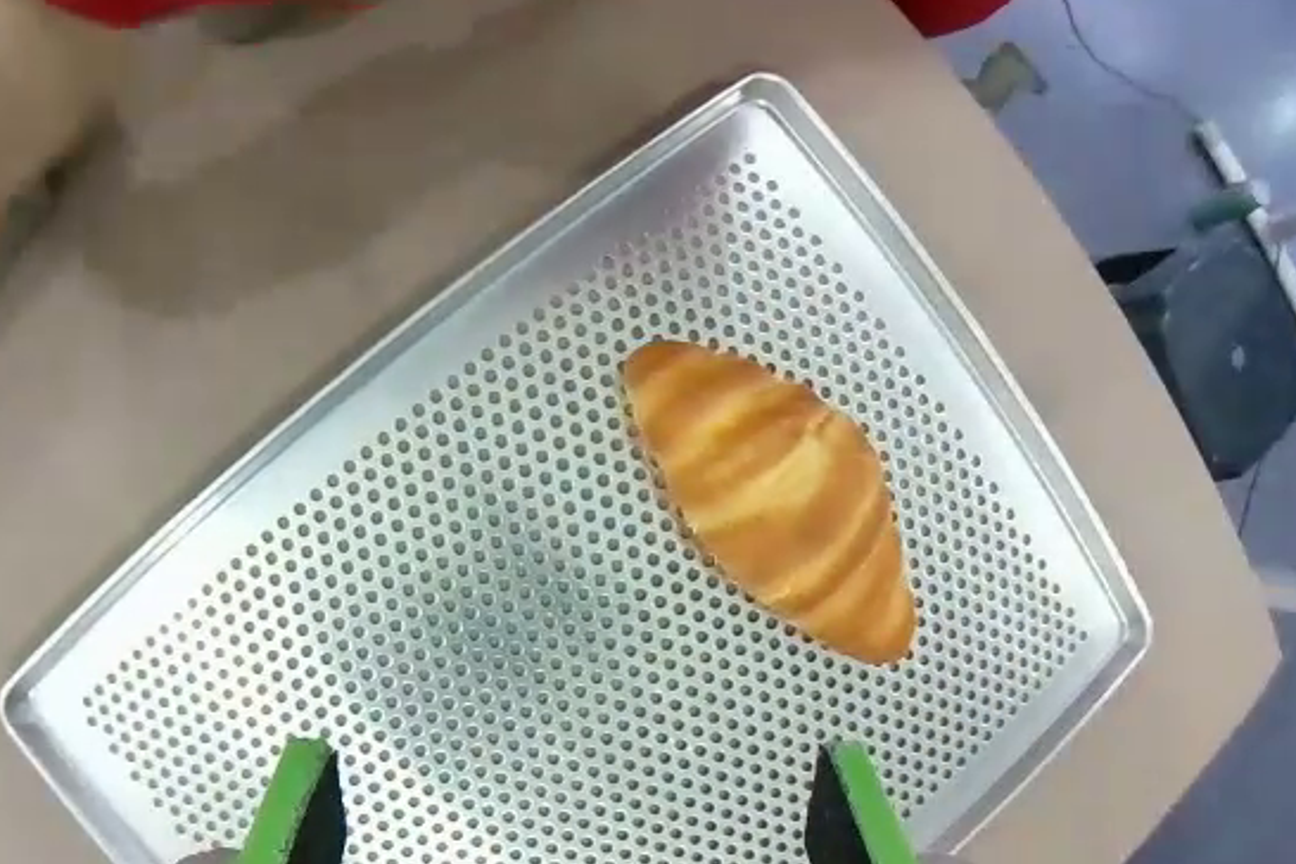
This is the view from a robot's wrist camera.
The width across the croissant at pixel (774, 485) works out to 0.064 meters.
